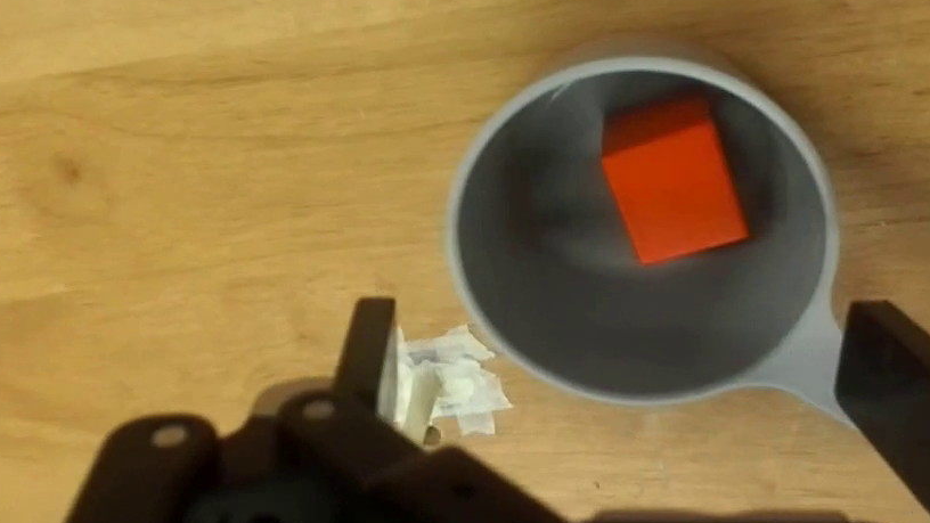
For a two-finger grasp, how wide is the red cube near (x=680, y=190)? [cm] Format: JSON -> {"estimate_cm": 2.8}
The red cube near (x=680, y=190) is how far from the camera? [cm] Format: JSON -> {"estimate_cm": 20.5}
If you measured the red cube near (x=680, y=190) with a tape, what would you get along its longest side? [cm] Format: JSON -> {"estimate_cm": 4.0}
